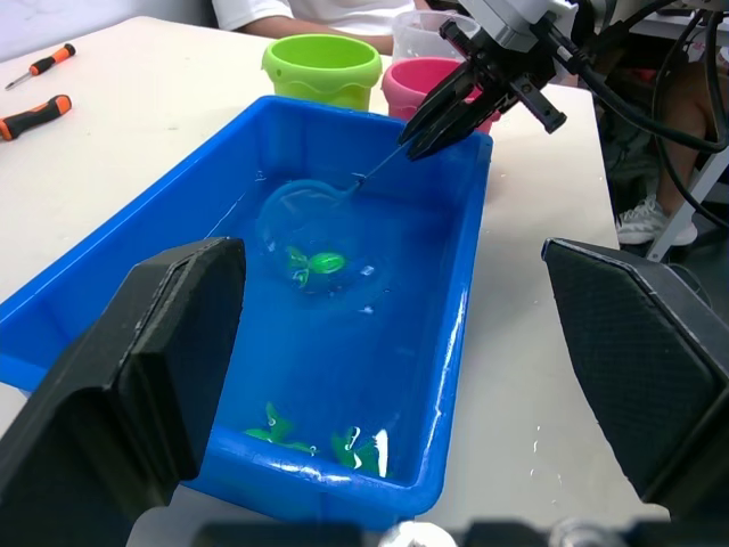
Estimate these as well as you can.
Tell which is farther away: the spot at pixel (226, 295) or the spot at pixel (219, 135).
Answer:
the spot at pixel (219, 135)
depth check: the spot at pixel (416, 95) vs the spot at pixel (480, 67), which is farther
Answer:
the spot at pixel (416, 95)
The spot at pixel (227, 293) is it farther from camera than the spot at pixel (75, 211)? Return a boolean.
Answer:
false
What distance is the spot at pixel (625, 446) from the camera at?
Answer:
7.1 cm
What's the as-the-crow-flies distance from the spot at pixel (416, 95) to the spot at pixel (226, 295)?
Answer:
28.5 cm
